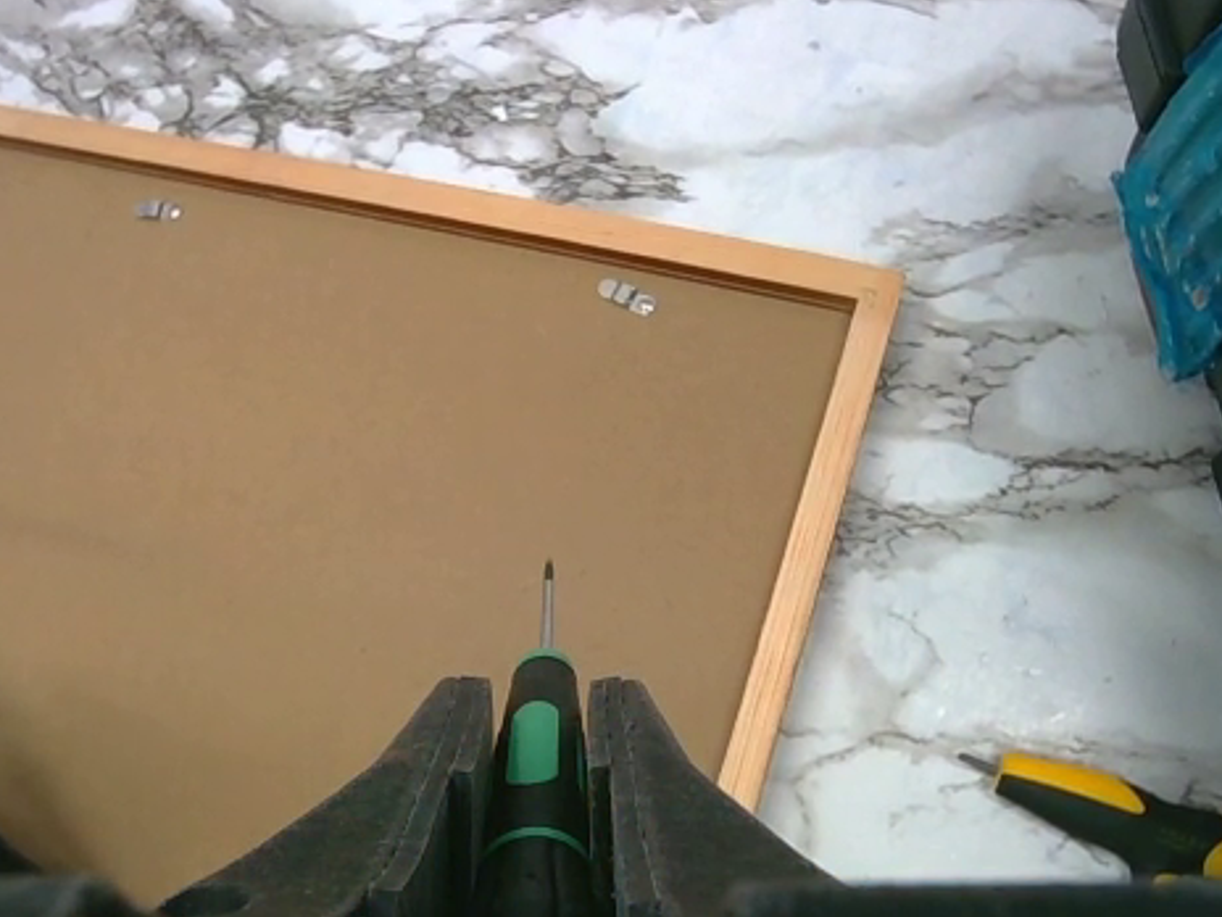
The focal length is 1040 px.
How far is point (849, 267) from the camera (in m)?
0.37
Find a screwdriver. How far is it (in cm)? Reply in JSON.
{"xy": [1165, 839], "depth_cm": 31.0}
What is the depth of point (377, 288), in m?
0.41
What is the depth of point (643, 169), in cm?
41.1
